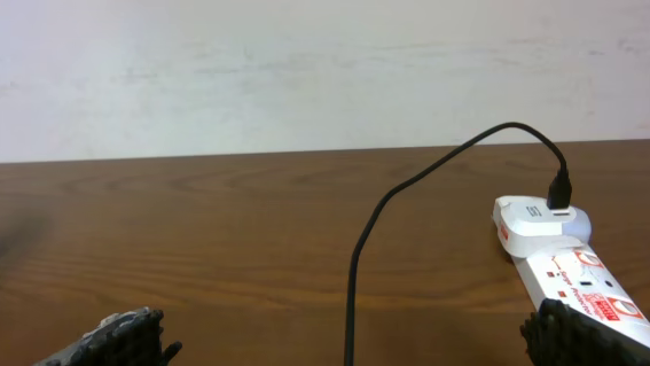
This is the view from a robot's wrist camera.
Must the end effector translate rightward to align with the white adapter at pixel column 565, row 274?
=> yes
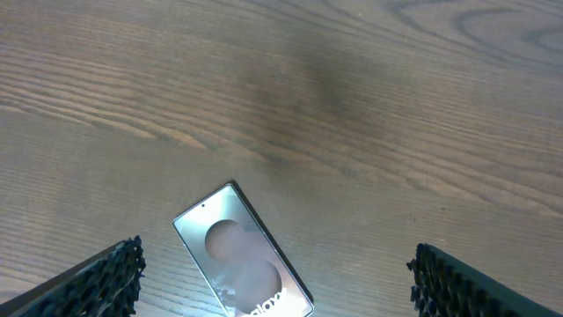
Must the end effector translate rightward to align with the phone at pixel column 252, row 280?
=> no
